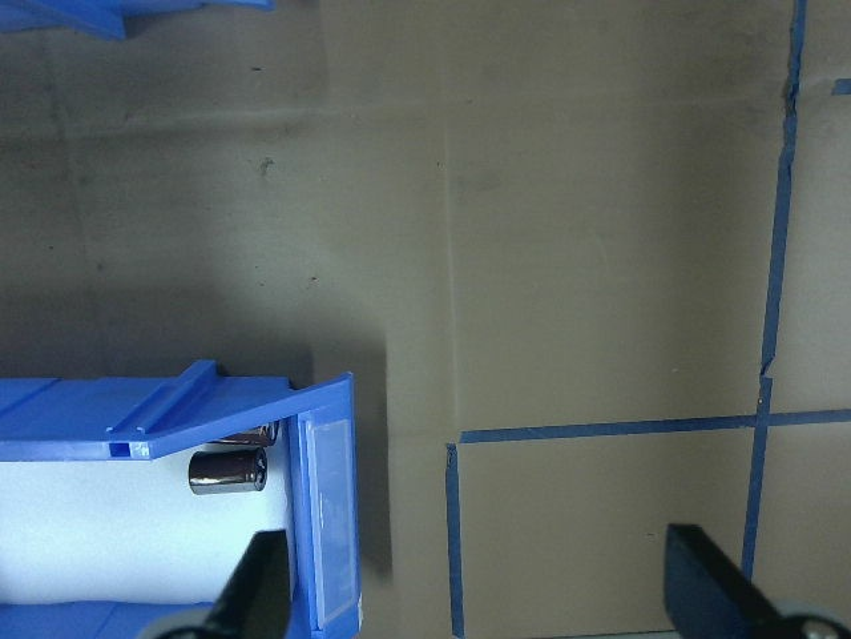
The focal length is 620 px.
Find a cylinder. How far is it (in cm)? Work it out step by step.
Position in the image: (234, 471)
Opposite edges: (190, 474), (266, 468)
Span in pixels = √((266 − 190)² + (474 − 468)²) = 76 px
True span ≈ 5.1 cm
Depth = focal length × true span / span in pixels = 620 × 5.1 / 76 = 41.6 cm
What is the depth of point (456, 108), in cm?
41.0
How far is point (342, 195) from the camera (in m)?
0.42
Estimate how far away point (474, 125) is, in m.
0.41
